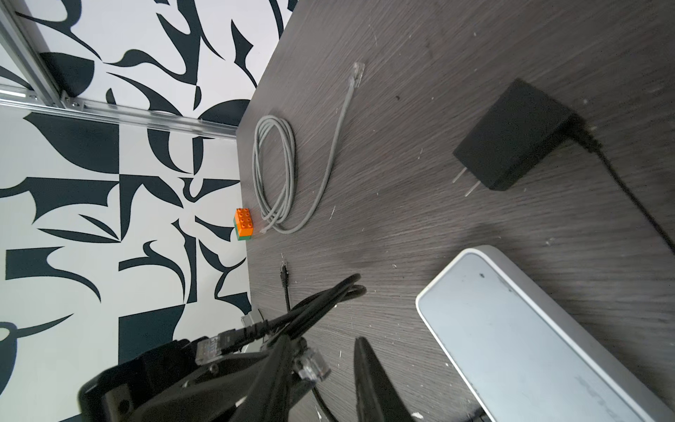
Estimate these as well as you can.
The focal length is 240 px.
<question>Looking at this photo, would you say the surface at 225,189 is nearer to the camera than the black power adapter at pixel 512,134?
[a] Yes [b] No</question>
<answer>b</answer>
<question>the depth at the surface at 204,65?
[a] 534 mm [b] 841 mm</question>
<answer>a</answer>
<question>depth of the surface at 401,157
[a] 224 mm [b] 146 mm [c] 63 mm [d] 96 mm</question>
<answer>a</answer>
